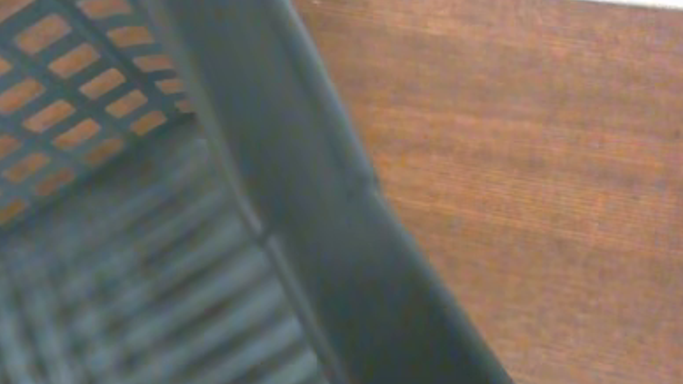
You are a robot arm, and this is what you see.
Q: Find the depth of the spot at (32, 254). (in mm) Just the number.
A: 363
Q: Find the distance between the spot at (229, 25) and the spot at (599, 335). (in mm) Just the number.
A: 303
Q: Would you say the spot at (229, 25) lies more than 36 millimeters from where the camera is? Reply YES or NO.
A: YES
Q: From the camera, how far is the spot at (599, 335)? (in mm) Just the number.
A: 318
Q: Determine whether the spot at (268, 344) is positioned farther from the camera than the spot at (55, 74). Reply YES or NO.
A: YES
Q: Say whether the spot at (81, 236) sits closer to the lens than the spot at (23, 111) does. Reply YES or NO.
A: NO
